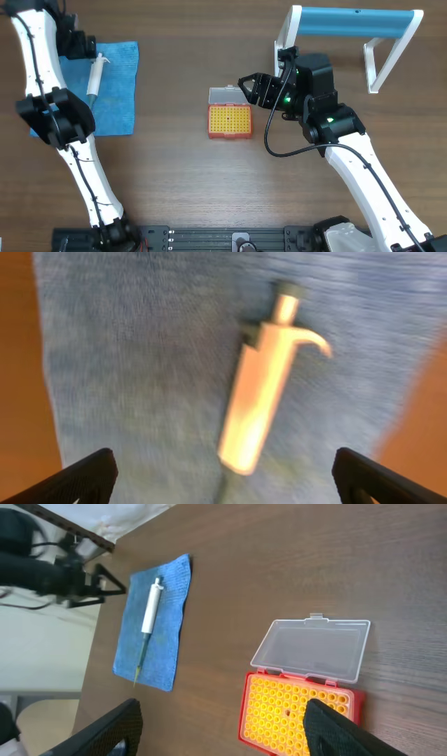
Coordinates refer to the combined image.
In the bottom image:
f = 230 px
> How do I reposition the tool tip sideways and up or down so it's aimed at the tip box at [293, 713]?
right 73 millimeters / down 113 millimeters
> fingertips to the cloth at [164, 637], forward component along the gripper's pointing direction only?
approximately 385 millimeters
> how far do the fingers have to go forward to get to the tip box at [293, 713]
approximately 103 millimeters
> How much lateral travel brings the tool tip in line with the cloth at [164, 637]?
left 140 millimeters
